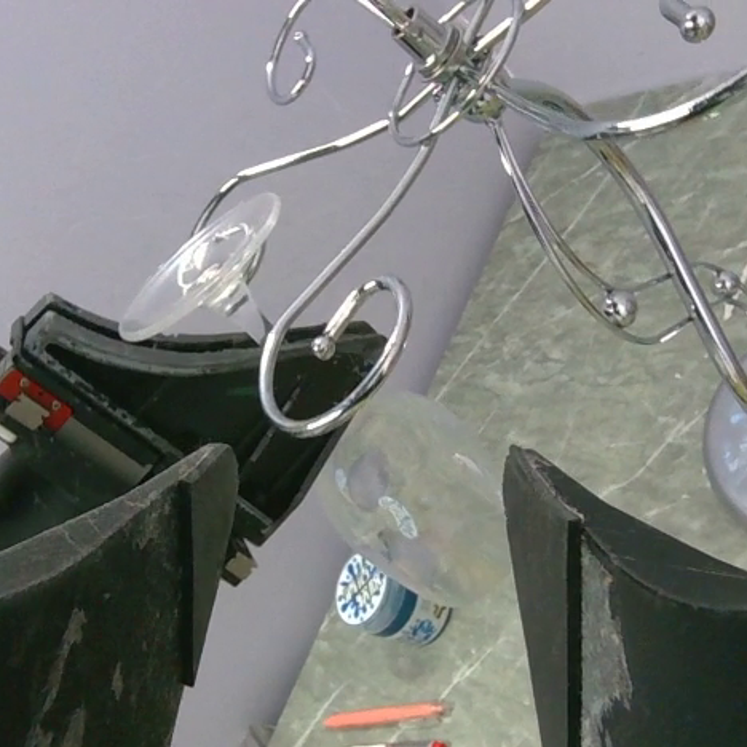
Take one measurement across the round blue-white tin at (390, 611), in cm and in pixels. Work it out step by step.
Physical span ≈ 8.8 cm
Edges: (339, 581), (435, 637)
Span in pixels = √((435 - 339)² + (637 - 581)²) = 111 px
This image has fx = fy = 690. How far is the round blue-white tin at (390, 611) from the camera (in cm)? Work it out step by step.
Distance = focal length × physical span / span in pixels = 690 × 8.8 / 111 = 54.7 cm
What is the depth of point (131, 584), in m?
0.093
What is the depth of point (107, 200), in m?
0.532
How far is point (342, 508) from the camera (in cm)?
27.1
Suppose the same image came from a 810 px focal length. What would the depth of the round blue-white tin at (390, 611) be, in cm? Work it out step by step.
Distance = focal length × physical span / span in pixels = 810 × 8.8 / 111 = 64.2 cm
